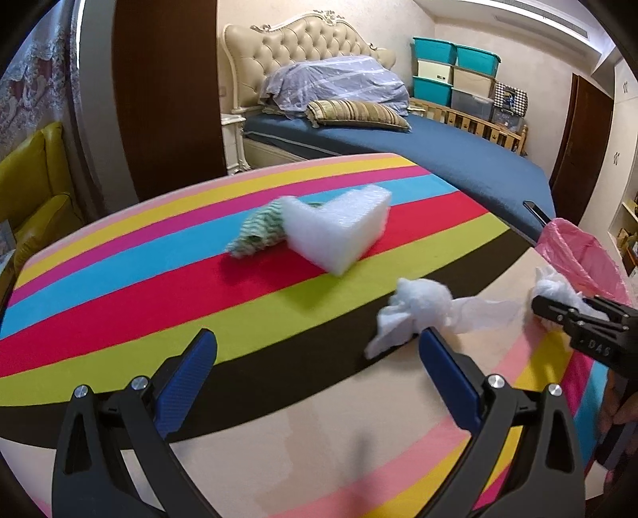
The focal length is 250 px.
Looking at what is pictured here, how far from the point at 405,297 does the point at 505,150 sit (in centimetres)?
211.1

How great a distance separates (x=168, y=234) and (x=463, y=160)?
3.825ft

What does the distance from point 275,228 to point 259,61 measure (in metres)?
1.842

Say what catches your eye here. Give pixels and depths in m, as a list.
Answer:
- striped table (119,279): 0.193 m

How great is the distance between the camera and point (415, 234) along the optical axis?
0.258m

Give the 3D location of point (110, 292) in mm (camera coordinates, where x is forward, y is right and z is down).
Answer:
(179, -209, 31)

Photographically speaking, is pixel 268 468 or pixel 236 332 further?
pixel 236 332

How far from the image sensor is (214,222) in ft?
0.865

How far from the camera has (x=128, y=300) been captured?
17.5cm

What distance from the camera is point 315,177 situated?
0.354 m

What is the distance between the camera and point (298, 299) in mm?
188

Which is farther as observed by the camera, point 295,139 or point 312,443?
point 295,139

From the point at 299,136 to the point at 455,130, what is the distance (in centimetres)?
134.5

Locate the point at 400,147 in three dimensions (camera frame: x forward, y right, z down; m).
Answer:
(0.939, 0.345, -0.491)

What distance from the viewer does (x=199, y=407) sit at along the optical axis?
120 millimetres

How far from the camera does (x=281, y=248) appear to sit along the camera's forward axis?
231 millimetres

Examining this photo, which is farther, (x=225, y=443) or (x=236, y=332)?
(x=236, y=332)

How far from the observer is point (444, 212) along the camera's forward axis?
11.67 inches
